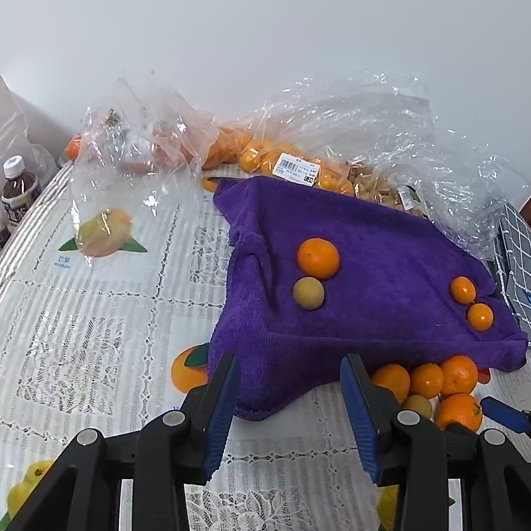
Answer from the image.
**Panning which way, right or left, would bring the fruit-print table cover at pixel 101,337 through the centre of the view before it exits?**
Left

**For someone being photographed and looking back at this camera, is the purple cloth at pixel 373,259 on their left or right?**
Left

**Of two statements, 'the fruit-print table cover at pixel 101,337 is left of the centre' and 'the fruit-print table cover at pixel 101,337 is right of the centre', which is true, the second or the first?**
The first

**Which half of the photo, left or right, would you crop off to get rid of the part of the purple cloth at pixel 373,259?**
Right

